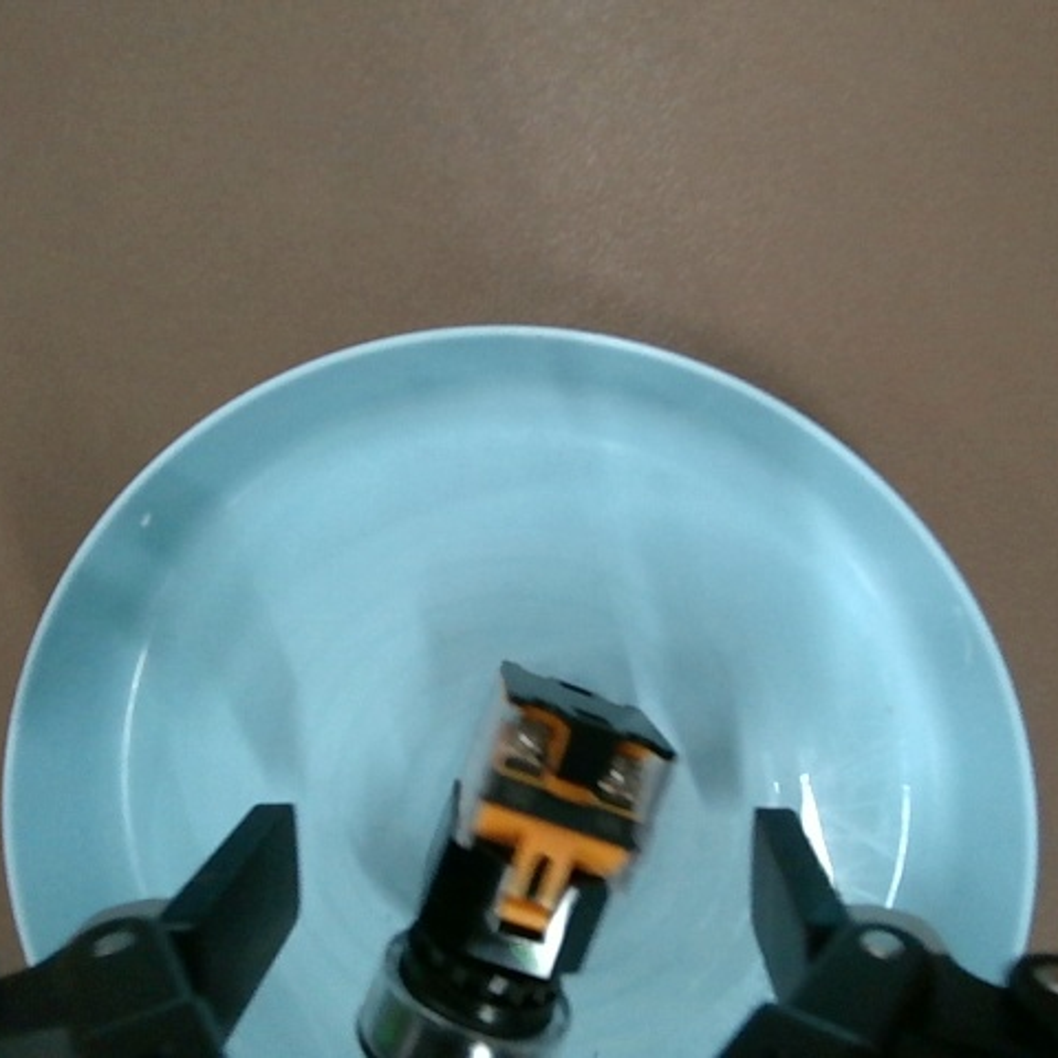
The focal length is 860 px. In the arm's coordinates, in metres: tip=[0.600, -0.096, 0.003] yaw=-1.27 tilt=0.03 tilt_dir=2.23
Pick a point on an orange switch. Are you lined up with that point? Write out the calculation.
Orange switch: pixel (549, 818)
Spot straight below the gripper: (524, 861)
Offset right in the image: about 0.007 m
Offset up in the image: about 0.024 m
Image right, in the arm's axes = (cos(yaw), sin(yaw)) = (cos(-1.27), sin(-1.27)) = (0.296, -0.955)
Image up, in the arm's axes = (-sin(yaw), cos(yaw)) = (0.955, 0.296)
Move = offset right * image right + offset up * image up = 0.007 * (0.296, -0.955) + 0.024 * (0.955, 0.296) = (0.025, 0.000) m
Goal = tip + move = (0.600, -0.096) + (0.025, 0.000) = (0.625, -0.096) m
Length of the move = sqrt(0.025^2 + 0.000^2) = 0.025 m
Lined up (within 0.02 m)? 0.025 >= 0.02, so no
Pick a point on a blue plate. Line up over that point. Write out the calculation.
Blue plate: pixel (527, 488)
Spot straight below the gripper: (524, 861)
Offset right in the image: about 0.001 m
Offset up in the image: about 0.072 m
Image right, in the arm's axes = (cos(yaw), sin(yaw)) = (cos(-1.27), sin(-1.27)) = (0.296, -0.955)
Image up, in the arm's axes = (-sin(yaw), cos(yaw)) = (0.955, 0.296)
Move = offset right * image right + offset up * image up = 0.001 * (0.296, -0.955) + 0.072 * (0.955, 0.296) = (0.069, 0.020) m
Goal = tip + move = (0.600, -0.096) + (0.069, 0.020) = (0.669, -0.076) m
Length of the move = sqrt(0.069^2 + 0.020^2) = 0.072 m
Lined up already (within 0.02 m)? 0.072 >= 0.02, so no
